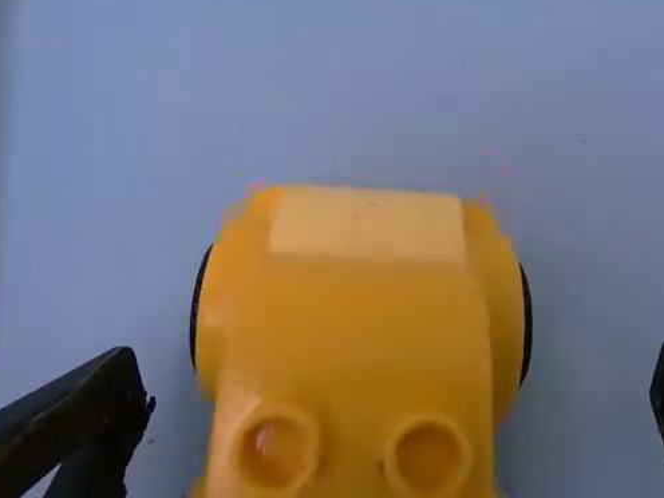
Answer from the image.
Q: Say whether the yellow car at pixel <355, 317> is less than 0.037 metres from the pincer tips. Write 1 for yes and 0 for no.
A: 1
